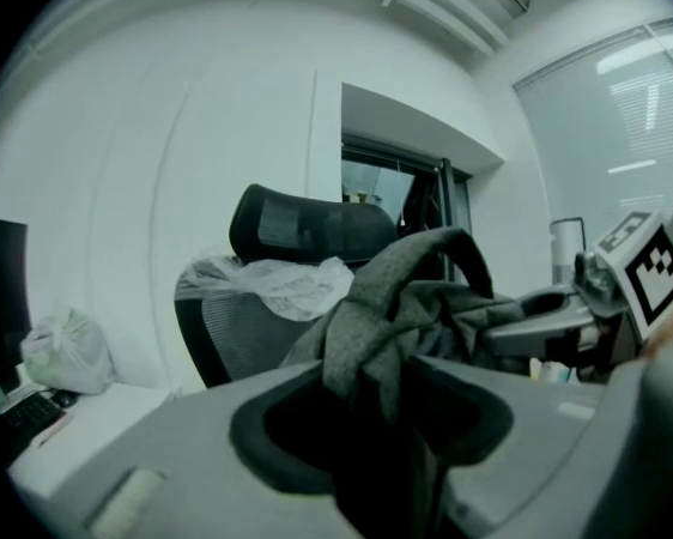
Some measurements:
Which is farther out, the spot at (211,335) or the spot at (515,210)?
the spot at (515,210)

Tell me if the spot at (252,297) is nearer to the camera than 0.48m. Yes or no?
yes

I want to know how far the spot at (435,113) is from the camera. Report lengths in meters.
0.702m

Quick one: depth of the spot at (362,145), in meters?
0.921m

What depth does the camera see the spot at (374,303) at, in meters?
0.103m

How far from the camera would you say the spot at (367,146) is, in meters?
0.927m

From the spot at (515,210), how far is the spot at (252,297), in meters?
1.609m

